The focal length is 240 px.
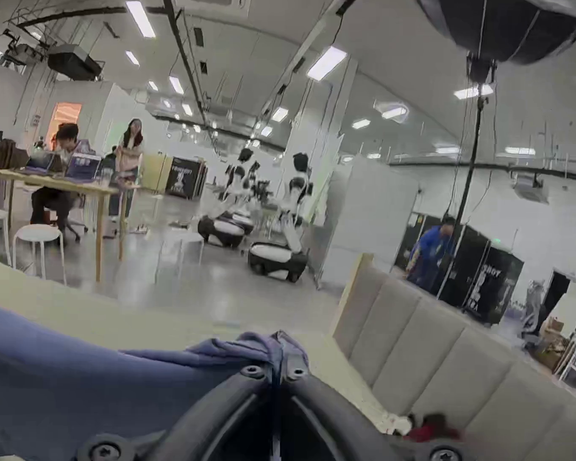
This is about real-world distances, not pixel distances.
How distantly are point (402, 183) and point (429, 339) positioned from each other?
110.01 inches

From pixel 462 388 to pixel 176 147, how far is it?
7.873m

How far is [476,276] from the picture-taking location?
10.902 ft

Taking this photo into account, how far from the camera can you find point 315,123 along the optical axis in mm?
5543

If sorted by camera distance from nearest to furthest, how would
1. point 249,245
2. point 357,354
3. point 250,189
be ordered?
point 357,354
point 250,189
point 249,245

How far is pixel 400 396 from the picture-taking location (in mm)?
509

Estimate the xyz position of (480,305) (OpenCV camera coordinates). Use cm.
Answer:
(340.8, 121.9, 323.1)

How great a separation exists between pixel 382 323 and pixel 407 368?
17.5 cm

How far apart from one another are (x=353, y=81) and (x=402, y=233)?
4544mm

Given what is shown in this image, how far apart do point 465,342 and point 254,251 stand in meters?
2.515

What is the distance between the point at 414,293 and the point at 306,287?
2335 millimetres

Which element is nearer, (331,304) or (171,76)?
(331,304)

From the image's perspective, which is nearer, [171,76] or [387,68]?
[387,68]

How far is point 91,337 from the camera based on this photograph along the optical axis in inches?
18.52

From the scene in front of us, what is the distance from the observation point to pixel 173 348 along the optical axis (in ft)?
1.903

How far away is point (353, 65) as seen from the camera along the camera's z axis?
17.027 feet

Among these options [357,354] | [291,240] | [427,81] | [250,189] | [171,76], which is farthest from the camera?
[171,76]

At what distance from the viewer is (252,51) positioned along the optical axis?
5364mm

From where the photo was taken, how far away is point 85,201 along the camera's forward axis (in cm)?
201.4

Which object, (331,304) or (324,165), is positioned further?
(324,165)

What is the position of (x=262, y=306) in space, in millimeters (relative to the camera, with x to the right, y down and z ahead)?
(-232, 677, 2083)

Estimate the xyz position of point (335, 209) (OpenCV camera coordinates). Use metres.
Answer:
(0.619, -0.281, 3.144)

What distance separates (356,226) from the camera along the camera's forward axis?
296.2 cm
